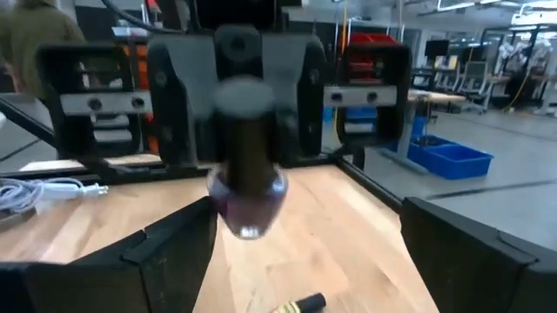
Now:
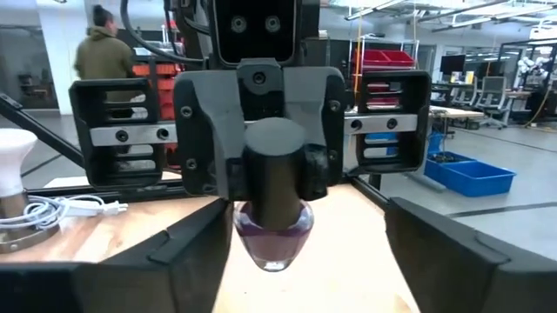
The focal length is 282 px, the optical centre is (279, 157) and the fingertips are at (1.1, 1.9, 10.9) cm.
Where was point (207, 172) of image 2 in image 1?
[184, 143]
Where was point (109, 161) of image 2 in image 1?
[81, 131]
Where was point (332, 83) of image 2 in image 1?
[312, 52]
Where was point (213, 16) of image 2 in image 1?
out of view
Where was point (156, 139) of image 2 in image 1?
[131, 108]
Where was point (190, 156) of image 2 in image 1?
[164, 125]
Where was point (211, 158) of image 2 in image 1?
[186, 126]
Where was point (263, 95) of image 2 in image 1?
[240, 62]
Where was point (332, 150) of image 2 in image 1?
[310, 122]
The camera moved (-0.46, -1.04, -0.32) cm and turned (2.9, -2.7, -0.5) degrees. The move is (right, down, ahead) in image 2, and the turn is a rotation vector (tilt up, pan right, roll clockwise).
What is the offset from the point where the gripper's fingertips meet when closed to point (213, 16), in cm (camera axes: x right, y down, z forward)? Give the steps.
In image 1: out of view, so can't triangulate
Estimated depth ~ 15.1 cm
Right of the camera = (x - centre x) * depth / focal length = (213 - 279) * 15.1 / 282 = -3.5 cm
Down from the camera = (y - centre y) * depth / focal length = (16 - 157) * 15.1 / 282 = -7.5 cm
Offset = (right, down, depth) - fingertips = (-3.5, -7.5, 15.1) - (1.1, 1.9, 10.9) = (-4.6, -9.4, 4.2) cm
Between the fingers? no
